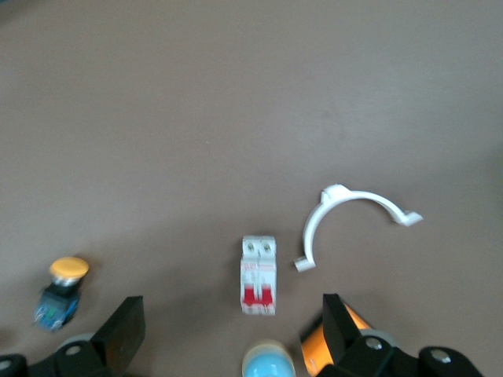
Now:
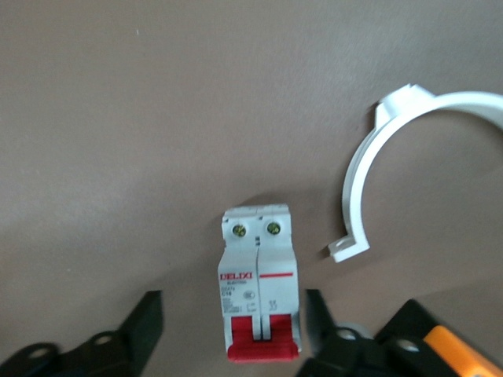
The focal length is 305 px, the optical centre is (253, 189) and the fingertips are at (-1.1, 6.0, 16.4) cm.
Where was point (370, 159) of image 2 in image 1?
[317, 218]
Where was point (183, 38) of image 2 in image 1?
[229, 147]
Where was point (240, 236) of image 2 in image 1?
[251, 249]
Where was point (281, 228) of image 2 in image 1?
[270, 247]
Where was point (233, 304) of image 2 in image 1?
[246, 277]
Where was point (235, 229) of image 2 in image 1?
[248, 245]
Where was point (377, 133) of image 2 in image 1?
[322, 205]
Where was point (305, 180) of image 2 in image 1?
[285, 225]
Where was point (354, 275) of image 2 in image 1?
[306, 279]
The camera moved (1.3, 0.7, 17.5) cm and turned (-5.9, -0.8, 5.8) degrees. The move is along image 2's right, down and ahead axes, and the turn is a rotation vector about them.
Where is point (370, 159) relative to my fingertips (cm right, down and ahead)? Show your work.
In image 1: (317, 218)
Lens distortion: small
Without the rotation = (317, 218) rotated by (5.9, 0.8, -5.8) degrees = (322, 180)
Shift in x = 322 - 370 = -48 px
Pixels from centre = 322 - 253 = 69 px
Depth = (focal length × move right - pixels from centre × move ahead) / shift = (305 × 1.3 - 69 × 17.5) / (-48) = (396.5 - 1207.5) / (-48) = -811 / (-48) = 16.9 cm
Right of the camera = (x - centre x) × depth / focal length = (370 - 253) × 16.9 / 305 = 6.5 cm
Down from the camera = (y - centre y) × depth / focal length = (159 - 189) × 16.9 / 305 = -1.7 cm
Offset = (right, down, depth) - fingertips = (6.5, -1.7, 16.9) - (-1.1, 6.0, 16.4) = (7.6, -7.7, 0.5) cm
Is that point where the fingertips would close? no
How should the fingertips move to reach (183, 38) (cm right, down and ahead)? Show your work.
In image 1: (229, 147)
Lens distortion: small
Without the rotation = (229, 147) rotated by (5.9, 0.8, -5.8) degrees = (227, 117)
Shift in y = 117 - 38 = 79 px
Pixels from centre = 117 - 189 = -72 px
Depth = (focal length × move down - pixels from centre × move ahead) / shift = (305 × 0.7 - (-72) × 17.5) / 79 = (213.5 - (-1260)) / 79 = 1473.5 / 79 = 18.7 cm
Right of the camera = (x - centre x) × depth / focal length = (183 - 253) × 18.7 / 305 = -4.3 cm
Down from the camera = (y - centre y) × depth / focal length = (38 - 189) × 18.7 / 305 = -9.3 cm
Offset = (right, down, depth) - fingertips = (-4.3, -9.3, 18.7) - (-1.1, 6.0, 16.4) = (-3.2, -15.3, 2.3) cm
Is that point where the fingertips would close? no
